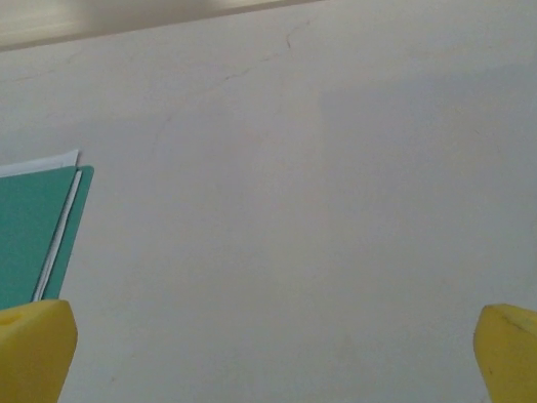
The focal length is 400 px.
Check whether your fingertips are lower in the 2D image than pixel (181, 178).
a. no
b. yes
b
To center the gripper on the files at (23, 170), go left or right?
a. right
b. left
b
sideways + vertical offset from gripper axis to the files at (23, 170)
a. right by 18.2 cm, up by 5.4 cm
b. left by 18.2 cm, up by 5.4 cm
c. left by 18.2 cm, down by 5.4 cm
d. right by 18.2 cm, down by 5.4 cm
c
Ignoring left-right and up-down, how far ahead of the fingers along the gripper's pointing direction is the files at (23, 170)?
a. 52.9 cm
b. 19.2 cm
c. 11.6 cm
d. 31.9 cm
b
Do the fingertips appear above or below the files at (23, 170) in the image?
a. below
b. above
a
